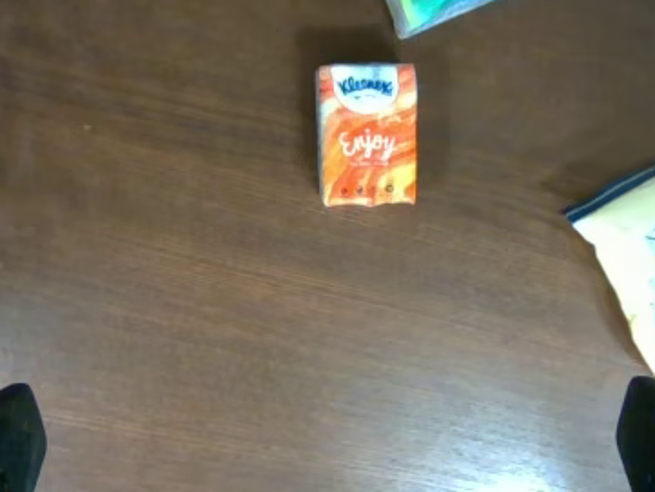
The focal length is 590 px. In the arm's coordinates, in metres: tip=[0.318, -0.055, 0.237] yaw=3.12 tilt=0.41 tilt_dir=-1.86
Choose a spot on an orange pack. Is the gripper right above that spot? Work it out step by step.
Orange pack: pixel (367, 93)
Going straight down, the gripper lands at: (287, 239)
Error right in the image: about 0.041 m
Error up in the image: about 0.080 m
Image right, in the arm's axes = (cos(yaw), sin(yaw)) = (cos(3.12), sin(3.12)) = (-1.000, 0.022)
Image up, in the arm's axes = (-sin(yaw), cos(yaw)) = (-0.022, -1.000)
Move = error right * image right + error up * image up = 0.041 * (-1.000, 0.022) + 0.080 * (-0.022, -1.000) = (-0.043, -0.079) m
Goal = tip + move = (0.318, -0.055) + (-0.043, -0.079) = (0.275, -0.134) m
Length of the move = sqrt((-0.043)^2 + (-0.079)^2) = 0.090 m
Lined up (within 0.02 m)? 0.090 >= 0.02, so no
